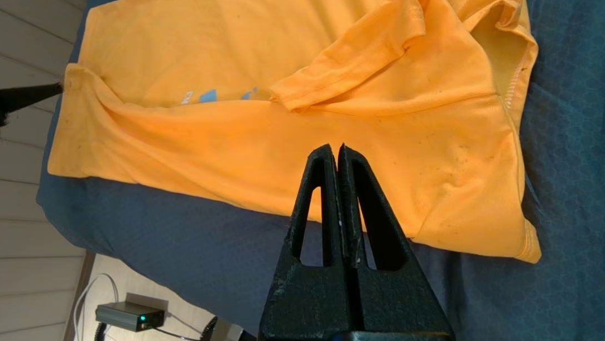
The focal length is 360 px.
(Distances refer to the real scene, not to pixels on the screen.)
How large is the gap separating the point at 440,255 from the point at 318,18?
9.72 inches

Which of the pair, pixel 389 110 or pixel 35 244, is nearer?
pixel 389 110

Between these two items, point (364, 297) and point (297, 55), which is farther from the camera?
point (297, 55)

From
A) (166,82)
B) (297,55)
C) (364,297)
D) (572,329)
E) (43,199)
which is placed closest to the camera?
(364,297)

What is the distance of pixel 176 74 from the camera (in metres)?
0.45

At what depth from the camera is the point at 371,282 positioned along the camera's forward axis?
8.0 centimetres

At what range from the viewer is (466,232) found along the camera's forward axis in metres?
0.22

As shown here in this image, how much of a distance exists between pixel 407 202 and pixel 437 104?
0.07 meters

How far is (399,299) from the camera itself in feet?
0.25

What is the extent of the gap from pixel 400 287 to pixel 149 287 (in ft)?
4.39

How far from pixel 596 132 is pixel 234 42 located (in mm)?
343

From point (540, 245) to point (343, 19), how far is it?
0.24 meters

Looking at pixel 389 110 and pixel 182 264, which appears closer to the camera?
pixel 389 110

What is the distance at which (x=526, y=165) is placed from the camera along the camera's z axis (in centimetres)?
23.9

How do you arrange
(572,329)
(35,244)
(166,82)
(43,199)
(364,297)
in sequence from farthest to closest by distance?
(35,244) > (43,199) > (166,82) > (572,329) > (364,297)

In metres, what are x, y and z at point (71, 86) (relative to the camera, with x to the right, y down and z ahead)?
(-0.346, -0.125, 0.529)

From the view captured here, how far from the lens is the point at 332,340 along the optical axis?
0.228 feet

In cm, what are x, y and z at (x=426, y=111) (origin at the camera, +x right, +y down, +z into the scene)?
(9.1, -4.4, 26.3)

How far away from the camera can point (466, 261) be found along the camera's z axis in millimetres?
238

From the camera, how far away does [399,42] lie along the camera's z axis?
277 millimetres

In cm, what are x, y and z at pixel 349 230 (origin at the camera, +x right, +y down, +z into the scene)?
(1.2, 1.6, 9.6)

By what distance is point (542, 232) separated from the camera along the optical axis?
22.1 cm

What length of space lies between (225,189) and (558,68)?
0.29 metres
